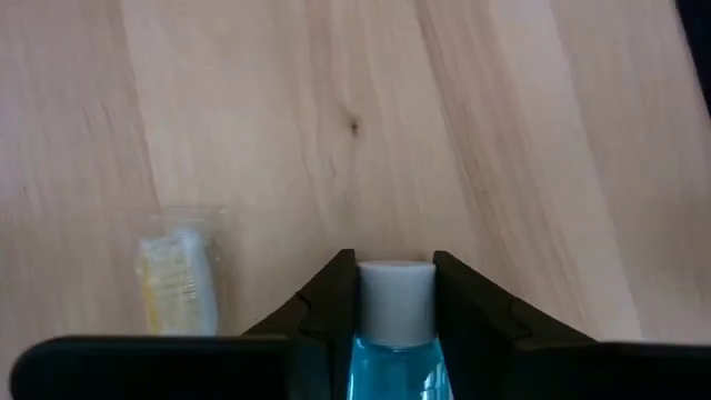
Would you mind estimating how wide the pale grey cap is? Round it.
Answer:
2cm
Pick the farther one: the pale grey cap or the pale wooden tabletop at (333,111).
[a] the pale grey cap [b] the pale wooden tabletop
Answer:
b
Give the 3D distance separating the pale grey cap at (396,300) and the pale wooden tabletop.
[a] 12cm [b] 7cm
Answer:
b
